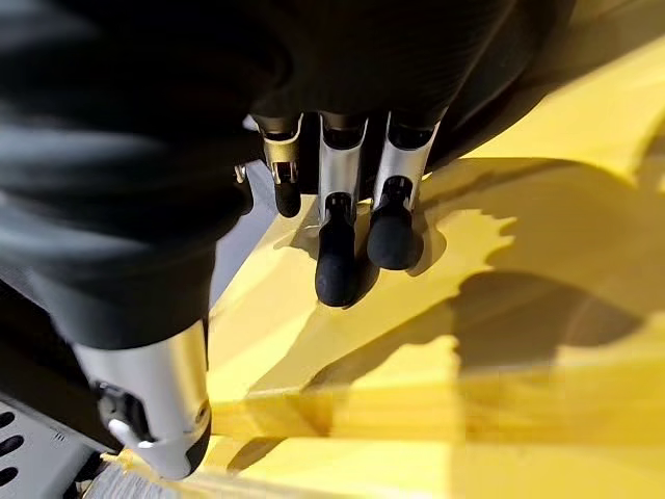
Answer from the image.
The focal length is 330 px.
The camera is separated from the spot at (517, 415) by 6.6cm.
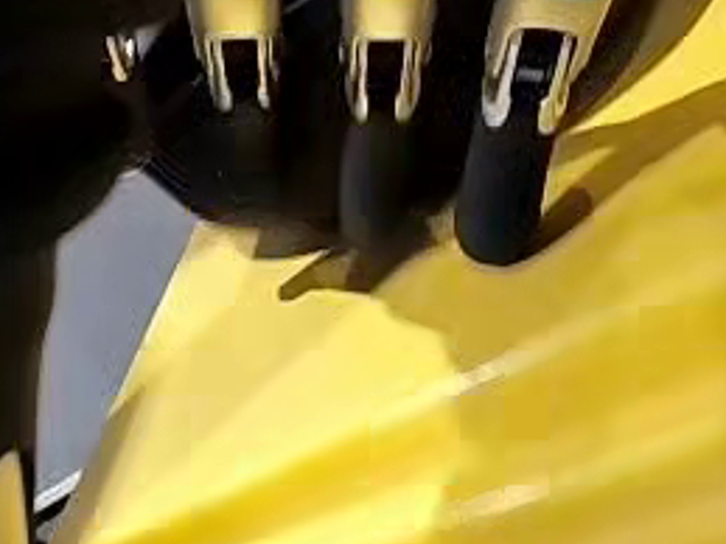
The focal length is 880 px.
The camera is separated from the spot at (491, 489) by 11.1cm.
